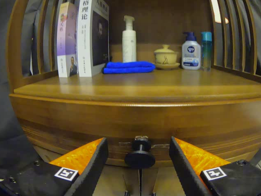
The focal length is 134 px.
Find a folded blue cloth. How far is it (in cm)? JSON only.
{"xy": [128, 67], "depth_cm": 34.5}
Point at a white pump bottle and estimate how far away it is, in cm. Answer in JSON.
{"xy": [129, 40], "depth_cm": 38.1}
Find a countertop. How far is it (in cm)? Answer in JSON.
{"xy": [146, 90], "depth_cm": 19.3}
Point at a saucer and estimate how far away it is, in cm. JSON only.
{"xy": [167, 66], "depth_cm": 38.4}
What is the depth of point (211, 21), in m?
0.426
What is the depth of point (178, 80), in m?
0.259
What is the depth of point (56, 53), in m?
0.321
